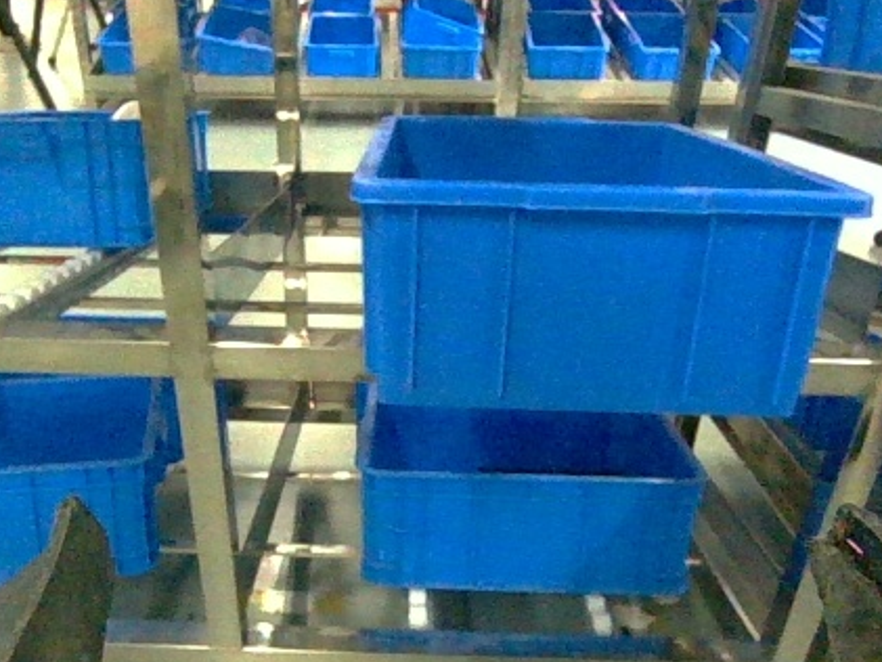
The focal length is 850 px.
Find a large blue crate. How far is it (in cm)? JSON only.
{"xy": [480, 497], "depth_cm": 103.4}
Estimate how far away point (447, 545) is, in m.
1.060
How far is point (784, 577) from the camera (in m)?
0.980
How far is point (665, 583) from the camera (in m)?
1.079
